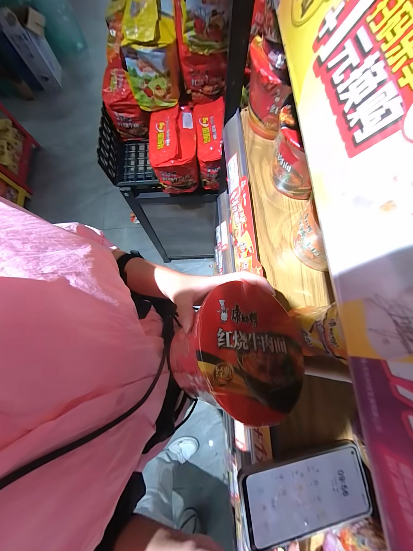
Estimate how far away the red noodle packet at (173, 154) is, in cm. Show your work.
Edges: (171, 107), (176, 194)
Real size ≈ 27.0 cm
Apparent size = √((176 - 171)² + (194 - 107)²) = 87 px
Focal length ≈ 200 px
Depth = focal length · real size / apparent size = 200 · 27.0 / 87 = 62.1 cm
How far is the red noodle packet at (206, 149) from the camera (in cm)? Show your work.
Edges: (211, 101), (210, 190)
Real size ≈ 27.9 cm
Apparent size = √((211 - 210)² + (190 - 101)²) = 89 px
Depth = focal length · real size / apparent size = 200 · 27.9 / 89 = 62.7 cm
